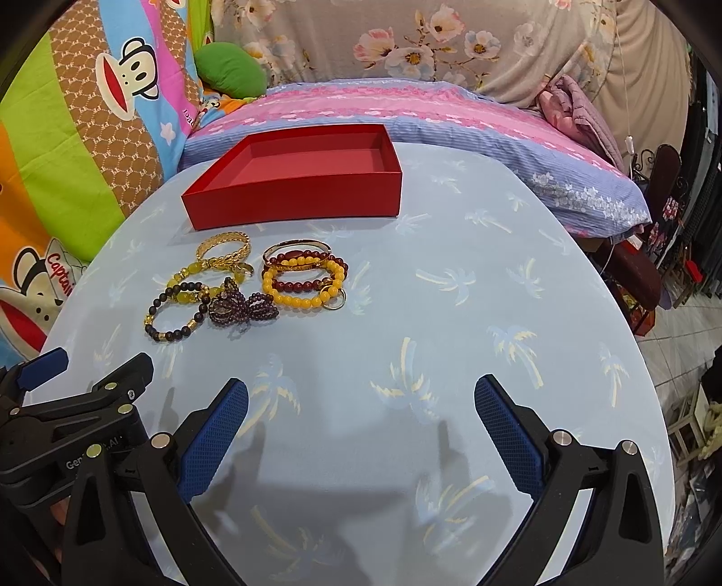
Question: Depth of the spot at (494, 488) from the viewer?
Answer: It's roughly 4.7 inches from the lens.

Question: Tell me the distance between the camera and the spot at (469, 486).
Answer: Roughly 4.8 inches from the viewpoint.

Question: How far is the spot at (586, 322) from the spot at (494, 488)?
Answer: Straight line: 6.8 inches.

